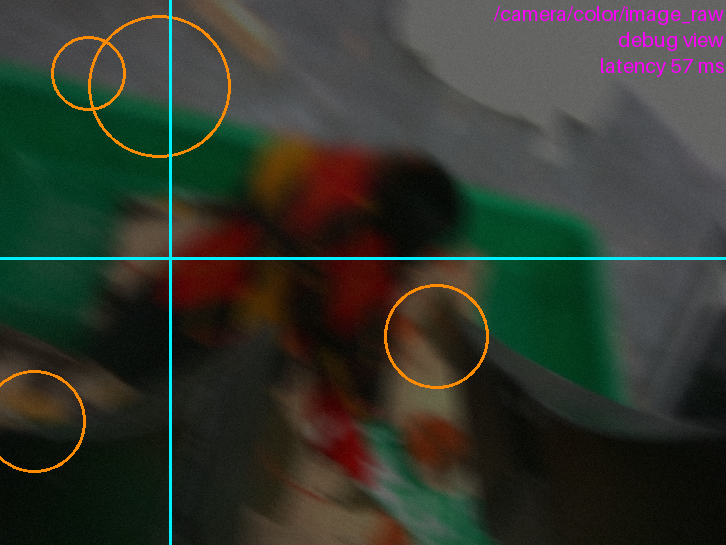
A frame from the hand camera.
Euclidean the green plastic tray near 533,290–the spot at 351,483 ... 199 mm
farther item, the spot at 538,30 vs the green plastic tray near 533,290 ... the spot at 538,30
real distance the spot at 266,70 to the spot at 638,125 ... 396 mm
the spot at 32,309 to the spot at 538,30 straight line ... 441 mm
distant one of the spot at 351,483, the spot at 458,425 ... the spot at 458,425
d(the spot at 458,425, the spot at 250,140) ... 207 mm
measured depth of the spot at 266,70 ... 333 mm
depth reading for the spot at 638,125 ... 476 mm
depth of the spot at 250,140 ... 236 mm
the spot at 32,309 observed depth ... 227 mm
